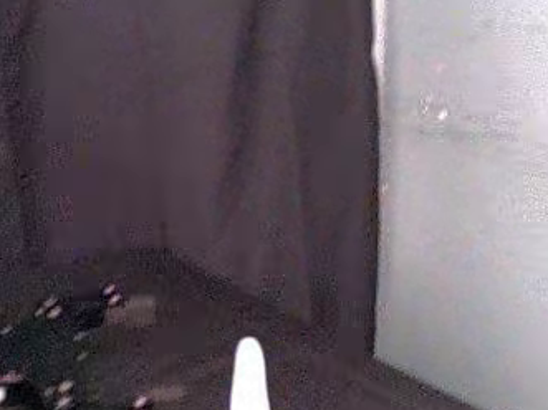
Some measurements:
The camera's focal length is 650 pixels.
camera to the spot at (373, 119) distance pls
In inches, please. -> About 35.7 in.
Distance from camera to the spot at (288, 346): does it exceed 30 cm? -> Yes.
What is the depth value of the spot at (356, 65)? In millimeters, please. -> About 891 mm.
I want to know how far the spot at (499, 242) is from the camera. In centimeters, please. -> About 84.2 cm.
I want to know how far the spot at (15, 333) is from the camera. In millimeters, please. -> About 387 mm.
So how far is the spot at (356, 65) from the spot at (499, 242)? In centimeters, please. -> About 29.2 cm.
